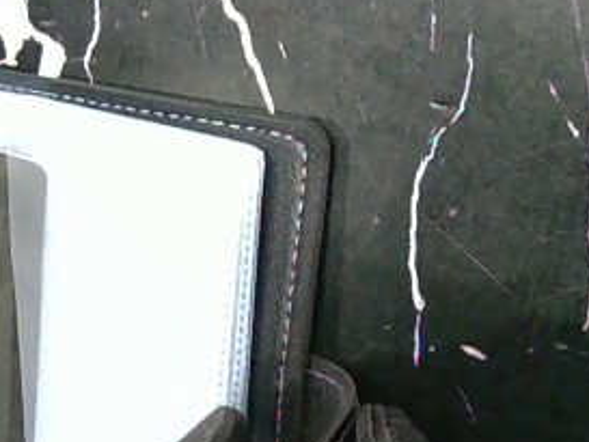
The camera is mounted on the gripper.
[request] Give the 3D distance separating the point at <240, 356> and the point at <253, 117>. I need it in centimetres.
[reply] around 4.2cm
[request] Between the point at <402, 294> and the point at <514, 277>, how far is it in centimetres?
[reply] around 1.9cm
[request] Given 6.2cm, is the point at <240, 356> nearer the camera than that?
[reply] nope
[request] So how far is the point at <417, 307> from the point at <137, 145> in centimetres?
[reply] around 5.7cm
[request] 20cm: is the point at <417, 307> farther than that from the camera?
[reply] nope
[request] Estimate the camera's range to the point at <402, 294>. I need it in centimetres.
[reply] around 14.2cm
[request] Give me the depth of the point at <253, 117>. I need it in centimetres.
[reply] around 14.7cm
[request] which one closer to camera, the point at <514, 277> or the point at <137, 145>?
[reply] the point at <514, 277>
